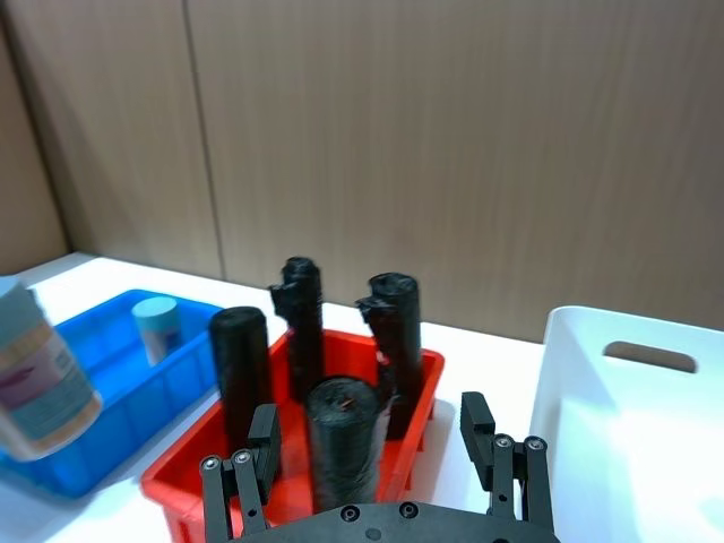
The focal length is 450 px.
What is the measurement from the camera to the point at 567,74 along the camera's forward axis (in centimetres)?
47.2

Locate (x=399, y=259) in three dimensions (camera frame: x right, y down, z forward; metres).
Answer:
(0.057, -0.018, 0.636)

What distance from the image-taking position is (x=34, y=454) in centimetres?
21.5

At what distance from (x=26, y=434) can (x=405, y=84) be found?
0.50 m

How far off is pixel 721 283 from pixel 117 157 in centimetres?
89.5

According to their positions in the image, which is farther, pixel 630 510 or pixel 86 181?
pixel 86 181

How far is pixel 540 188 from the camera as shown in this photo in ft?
1.73

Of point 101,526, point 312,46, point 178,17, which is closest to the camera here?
point 101,526

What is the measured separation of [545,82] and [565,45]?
0.124ft

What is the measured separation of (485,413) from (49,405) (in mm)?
201

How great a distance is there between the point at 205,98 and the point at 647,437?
70.3 cm

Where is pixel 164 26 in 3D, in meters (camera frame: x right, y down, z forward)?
(-0.281, -0.354, 0.636)

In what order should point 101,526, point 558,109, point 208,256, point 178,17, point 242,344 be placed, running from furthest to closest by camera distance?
point 208,256 > point 178,17 > point 558,109 > point 101,526 > point 242,344

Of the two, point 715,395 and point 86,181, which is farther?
point 86,181

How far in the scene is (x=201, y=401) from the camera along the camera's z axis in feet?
1.64

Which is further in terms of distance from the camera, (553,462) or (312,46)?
(312,46)

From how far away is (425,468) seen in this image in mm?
413

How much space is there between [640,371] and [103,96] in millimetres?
852

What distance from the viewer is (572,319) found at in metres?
0.45

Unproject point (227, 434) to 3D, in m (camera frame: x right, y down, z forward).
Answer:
(-0.108, 0.134, 0.365)

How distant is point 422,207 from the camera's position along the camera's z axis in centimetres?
59.3

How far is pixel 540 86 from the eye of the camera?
48.7cm

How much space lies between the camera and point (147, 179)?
762 millimetres
